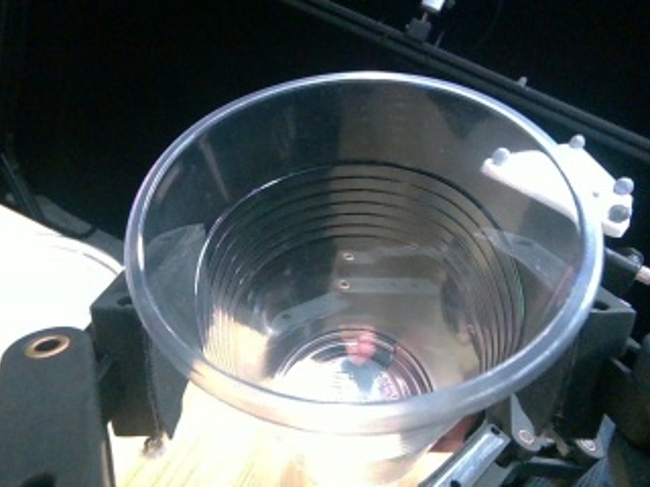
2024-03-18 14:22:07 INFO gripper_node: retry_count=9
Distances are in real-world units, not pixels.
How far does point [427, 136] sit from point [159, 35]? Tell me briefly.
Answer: approx 1151 mm
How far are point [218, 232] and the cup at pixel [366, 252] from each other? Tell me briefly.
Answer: roughly 57 mm
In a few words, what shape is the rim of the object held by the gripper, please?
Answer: Round, like a circle
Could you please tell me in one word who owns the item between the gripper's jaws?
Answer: Unknown
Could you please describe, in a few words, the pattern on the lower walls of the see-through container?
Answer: Horizontal ridged rings
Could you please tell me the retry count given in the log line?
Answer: The retry count in the log line is 9.
